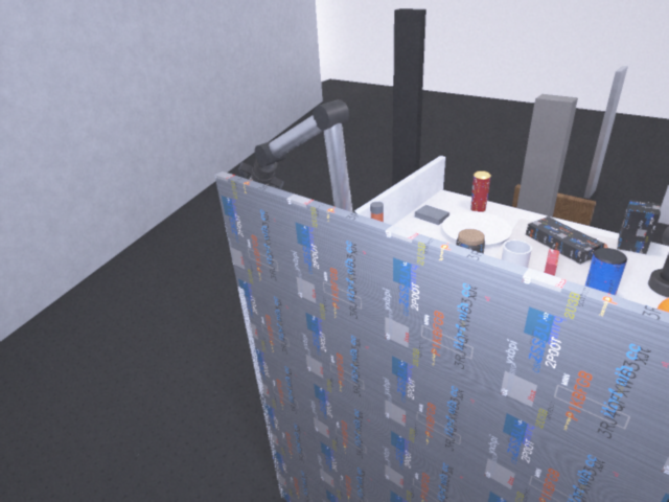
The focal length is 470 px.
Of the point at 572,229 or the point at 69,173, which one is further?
the point at 69,173

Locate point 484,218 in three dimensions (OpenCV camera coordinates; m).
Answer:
(0.497, -0.109, 1.540)

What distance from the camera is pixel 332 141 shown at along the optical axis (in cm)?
112.8

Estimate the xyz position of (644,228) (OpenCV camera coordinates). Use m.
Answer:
(0.863, -0.063, 1.295)

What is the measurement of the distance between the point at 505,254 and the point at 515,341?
0.616 metres

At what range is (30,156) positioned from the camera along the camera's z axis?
7.640 ft

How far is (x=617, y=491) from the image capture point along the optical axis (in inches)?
25.72

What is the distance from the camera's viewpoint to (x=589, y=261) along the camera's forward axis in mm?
1313

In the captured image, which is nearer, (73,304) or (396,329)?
(396,329)

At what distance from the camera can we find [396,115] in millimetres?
2336

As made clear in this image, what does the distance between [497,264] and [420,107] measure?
1.805m

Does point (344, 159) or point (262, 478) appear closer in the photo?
point (344, 159)

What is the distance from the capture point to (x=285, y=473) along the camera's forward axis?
1433 mm

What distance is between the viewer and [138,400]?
1.940m

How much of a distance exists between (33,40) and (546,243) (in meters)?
2.483

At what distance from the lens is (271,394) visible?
1245 millimetres

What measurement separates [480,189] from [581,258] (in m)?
0.395
